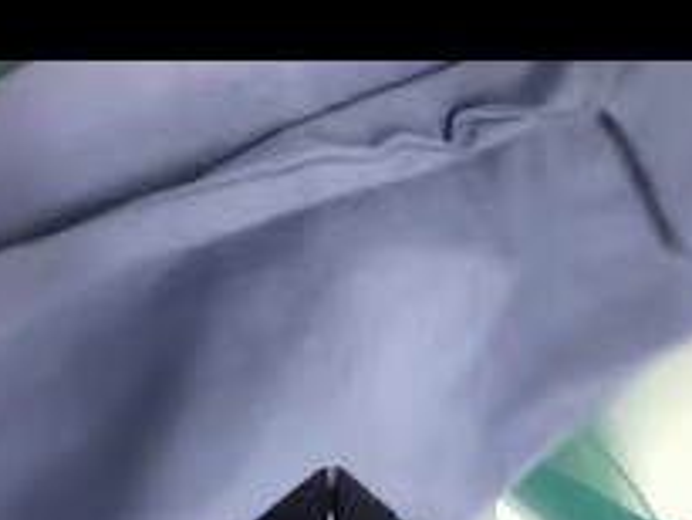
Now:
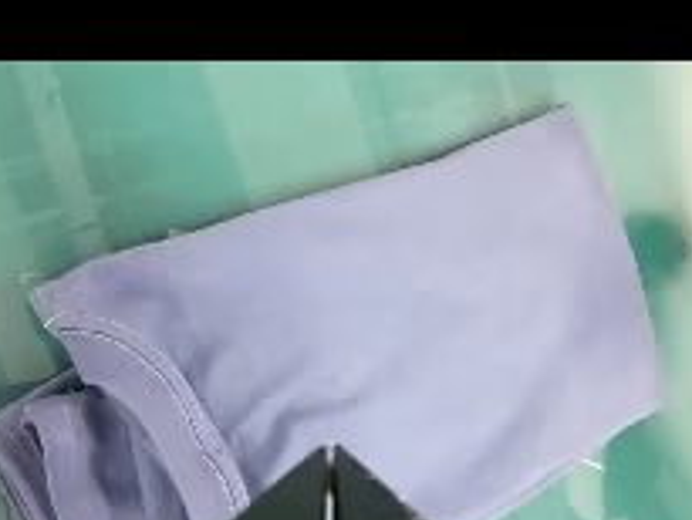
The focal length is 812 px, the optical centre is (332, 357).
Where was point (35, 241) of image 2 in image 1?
out of view
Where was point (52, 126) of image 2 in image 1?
out of view
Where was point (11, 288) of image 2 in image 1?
out of view
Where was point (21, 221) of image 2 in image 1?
out of view
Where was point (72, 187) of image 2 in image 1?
out of view
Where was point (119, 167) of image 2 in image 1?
out of view
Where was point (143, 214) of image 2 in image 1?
out of view
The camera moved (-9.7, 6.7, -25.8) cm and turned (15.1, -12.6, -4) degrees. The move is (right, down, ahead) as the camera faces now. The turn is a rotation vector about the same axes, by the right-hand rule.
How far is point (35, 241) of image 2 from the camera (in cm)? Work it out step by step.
Same point in image 1: out of view, so can't triangulate
Estimated depth ≈ 37.9 cm
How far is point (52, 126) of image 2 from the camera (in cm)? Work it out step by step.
Same point in image 1: out of view, so can't triangulate
Estimated depth ≈ 38.6 cm
